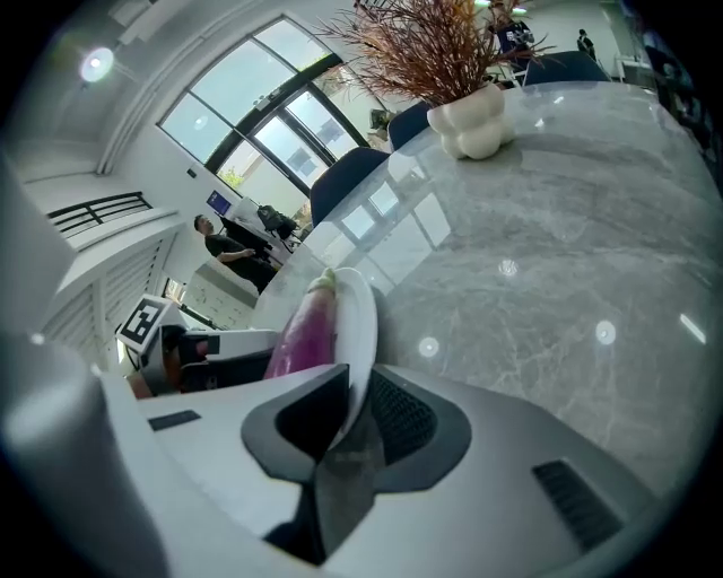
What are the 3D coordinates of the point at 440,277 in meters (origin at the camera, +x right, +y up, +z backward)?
(0.061, 0.005, -0.121)

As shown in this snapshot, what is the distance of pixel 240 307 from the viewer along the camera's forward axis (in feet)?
10.175

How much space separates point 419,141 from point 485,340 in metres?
0.542

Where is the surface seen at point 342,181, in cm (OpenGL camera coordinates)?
(-5.4, 35.2, -53.1)

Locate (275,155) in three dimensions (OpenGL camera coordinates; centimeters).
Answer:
(-161.8, 249.4, -264.3)

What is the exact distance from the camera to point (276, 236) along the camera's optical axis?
2719 mm

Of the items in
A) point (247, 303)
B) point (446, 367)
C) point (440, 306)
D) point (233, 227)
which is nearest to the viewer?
point (446, 367)

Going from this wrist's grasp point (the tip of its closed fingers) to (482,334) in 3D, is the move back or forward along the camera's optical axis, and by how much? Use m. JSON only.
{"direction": "back", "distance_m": 0.027}

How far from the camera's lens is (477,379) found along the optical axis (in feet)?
0.226

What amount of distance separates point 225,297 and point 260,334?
3.762 m

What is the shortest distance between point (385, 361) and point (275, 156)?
393.6 cm

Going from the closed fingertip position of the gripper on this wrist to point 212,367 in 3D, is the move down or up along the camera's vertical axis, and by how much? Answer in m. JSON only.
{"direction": "down", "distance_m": 0.022}

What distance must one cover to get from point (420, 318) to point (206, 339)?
18.7cm

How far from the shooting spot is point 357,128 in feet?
9.159

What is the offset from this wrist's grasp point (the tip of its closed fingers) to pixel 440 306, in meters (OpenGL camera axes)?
(0.061, 0.038, -0.001)

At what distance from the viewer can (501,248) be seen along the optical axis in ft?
0.316

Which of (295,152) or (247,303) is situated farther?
(247,303)

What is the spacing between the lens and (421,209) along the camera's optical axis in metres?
0.187

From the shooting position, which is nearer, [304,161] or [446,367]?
[446,367]

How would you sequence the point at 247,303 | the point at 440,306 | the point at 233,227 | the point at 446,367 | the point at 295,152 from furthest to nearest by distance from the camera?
1. the point at 247,303
2. the point at 295,152
3. the point at 233,227
4. the point at 440,306
5. the point at 446,367

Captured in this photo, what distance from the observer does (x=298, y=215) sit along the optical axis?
11.022ft

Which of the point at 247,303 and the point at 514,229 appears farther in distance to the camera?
the point at 247,303

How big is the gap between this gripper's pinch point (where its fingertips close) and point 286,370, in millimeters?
48

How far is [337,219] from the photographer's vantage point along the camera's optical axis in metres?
0.402

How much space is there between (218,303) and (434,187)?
13.157ft

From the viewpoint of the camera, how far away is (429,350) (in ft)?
0.313

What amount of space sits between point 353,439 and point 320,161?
394.3 centimetres
